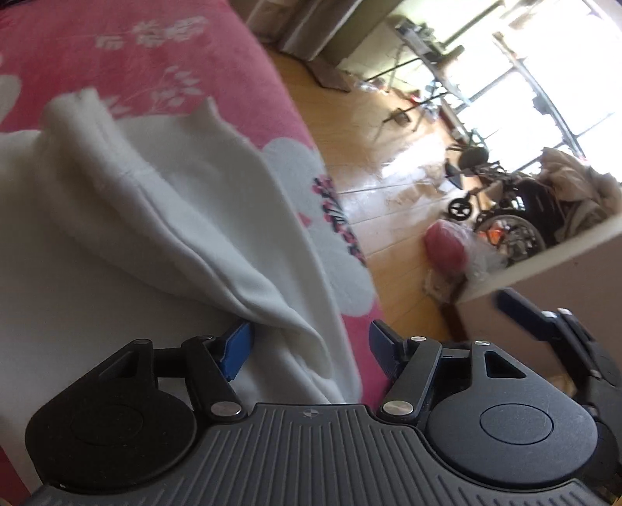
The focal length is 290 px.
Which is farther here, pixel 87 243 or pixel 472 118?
pixel 472 118

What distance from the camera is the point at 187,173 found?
0.17 m

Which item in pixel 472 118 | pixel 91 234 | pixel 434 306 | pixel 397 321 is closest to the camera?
pixel 91 234

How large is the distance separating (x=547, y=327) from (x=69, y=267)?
292 mm

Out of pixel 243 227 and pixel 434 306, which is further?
pixel 434 306

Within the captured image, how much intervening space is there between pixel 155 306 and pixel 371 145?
1408mm

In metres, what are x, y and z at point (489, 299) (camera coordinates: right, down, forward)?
(0.696, 0.170, 0.987)

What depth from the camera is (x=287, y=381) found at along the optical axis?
14.7cm

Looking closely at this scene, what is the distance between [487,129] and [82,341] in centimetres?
276.6

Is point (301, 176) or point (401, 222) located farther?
point (401, 222)

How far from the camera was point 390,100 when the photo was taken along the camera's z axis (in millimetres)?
1779

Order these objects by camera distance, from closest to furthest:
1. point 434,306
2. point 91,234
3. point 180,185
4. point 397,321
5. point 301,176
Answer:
point 91,234
point 180,185
point 301,176
point 397,321
point 434,306

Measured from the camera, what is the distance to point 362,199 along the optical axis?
1150mm

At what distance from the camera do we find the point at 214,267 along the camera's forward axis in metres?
0.13

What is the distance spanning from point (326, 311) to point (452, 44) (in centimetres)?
222.6

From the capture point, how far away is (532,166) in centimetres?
171.4

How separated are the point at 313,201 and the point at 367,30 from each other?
1.60m

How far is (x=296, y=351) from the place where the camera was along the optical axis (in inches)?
6.05

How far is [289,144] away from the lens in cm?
26.4

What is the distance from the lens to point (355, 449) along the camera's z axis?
1.92 inches

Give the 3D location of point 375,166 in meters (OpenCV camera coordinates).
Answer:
(0.299, -0.420, 1.307)

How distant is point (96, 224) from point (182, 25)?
295 millimetres

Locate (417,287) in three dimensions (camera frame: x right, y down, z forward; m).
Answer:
(0.436, 0.131, 1.152)
